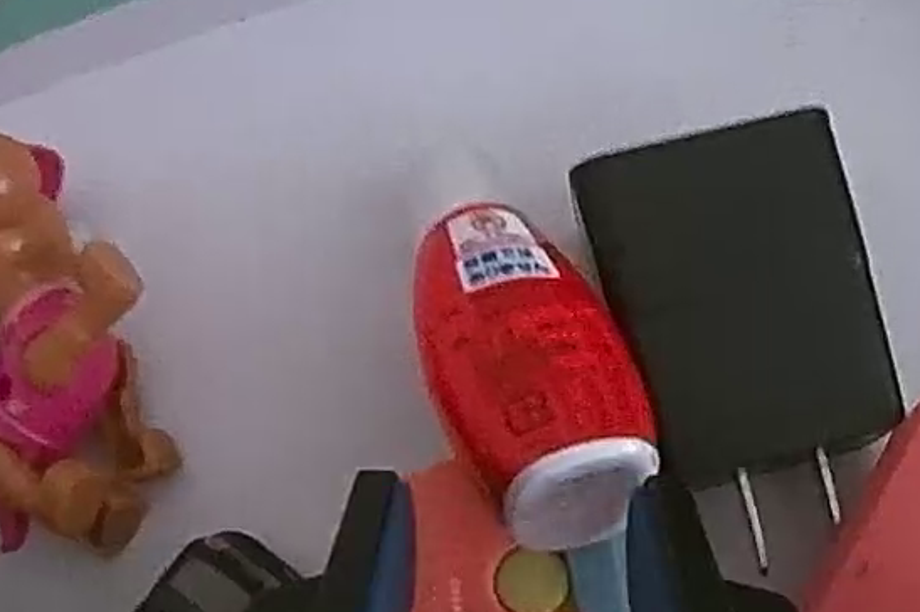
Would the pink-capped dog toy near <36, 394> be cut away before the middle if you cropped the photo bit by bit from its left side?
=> Yes
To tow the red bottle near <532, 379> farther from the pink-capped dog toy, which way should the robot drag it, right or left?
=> Right
